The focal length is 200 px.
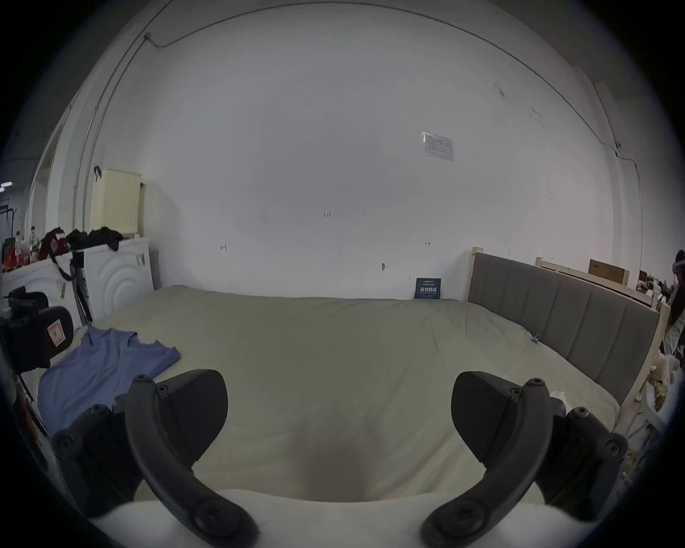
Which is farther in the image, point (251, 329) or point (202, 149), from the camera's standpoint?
point (202, 149)

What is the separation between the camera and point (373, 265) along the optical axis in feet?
3.845

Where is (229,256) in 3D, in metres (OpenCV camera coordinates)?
(-0.695, -0.108, 1.120)

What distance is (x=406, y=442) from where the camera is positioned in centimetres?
29.0

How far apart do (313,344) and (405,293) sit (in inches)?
30.09

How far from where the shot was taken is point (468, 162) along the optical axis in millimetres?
1051

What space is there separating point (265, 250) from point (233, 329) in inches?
22.46

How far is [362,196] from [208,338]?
3.333 ft

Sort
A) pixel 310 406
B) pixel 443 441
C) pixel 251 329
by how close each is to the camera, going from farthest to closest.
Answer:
pixel 251 329 > pixel 310 406 > pixel 443 441

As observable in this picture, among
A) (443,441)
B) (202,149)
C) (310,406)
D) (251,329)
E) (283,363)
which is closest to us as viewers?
(443,441)

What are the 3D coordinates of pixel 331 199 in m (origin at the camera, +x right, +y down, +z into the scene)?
(-0.062, -0.417, 1.083)

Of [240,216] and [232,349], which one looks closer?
[232,349]

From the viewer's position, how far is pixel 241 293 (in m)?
1.167

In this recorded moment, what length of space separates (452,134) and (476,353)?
4.292 ft

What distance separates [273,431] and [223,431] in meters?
0.103

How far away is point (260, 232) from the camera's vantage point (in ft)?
3.612

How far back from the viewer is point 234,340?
1.965ft

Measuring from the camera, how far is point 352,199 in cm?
108.8

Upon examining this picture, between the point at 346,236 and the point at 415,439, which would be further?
the point at 346,236

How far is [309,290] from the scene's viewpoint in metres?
1.183

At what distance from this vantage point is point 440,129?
1.001 metres

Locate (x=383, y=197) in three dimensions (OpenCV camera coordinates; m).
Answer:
(0.233, -0.439, 1.092)

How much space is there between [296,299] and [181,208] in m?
1.016
